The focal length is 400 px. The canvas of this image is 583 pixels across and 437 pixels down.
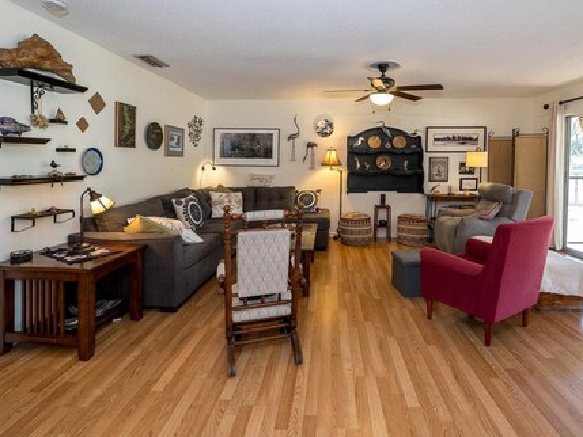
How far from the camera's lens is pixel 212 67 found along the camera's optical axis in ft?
15.8

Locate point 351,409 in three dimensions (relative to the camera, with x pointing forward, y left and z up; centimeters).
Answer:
(219, -33, -105)

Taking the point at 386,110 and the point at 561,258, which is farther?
the point at 386,110

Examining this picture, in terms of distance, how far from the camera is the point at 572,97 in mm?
5436

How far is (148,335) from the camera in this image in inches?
127

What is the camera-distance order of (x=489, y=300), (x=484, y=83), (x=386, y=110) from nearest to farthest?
(x=489, y=300), (x=484, y=83), (x=386, y=110)

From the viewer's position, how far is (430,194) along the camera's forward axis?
665 cm

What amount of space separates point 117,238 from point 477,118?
19.7 ft

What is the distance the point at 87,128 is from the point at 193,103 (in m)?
2.89

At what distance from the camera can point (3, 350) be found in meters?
2.97

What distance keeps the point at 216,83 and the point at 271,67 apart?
1304 millimetres

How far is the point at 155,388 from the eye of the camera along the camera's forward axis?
2.46 metres

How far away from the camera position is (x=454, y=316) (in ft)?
11.2

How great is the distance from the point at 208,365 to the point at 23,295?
1470 millimetres

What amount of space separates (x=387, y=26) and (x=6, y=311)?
3.61 m

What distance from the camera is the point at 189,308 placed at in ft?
12.4

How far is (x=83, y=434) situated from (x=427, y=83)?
5370 mm

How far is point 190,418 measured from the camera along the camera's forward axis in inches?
85.3

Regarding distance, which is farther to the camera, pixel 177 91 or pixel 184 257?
pixel 177 91

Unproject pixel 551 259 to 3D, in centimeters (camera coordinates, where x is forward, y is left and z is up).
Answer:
(356, -243, -39)

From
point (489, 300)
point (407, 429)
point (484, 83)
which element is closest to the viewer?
point (407, 429)

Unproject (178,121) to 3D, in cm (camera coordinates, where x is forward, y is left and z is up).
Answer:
(611, 168, 147)

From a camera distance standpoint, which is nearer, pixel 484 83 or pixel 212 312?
pixel 212 312
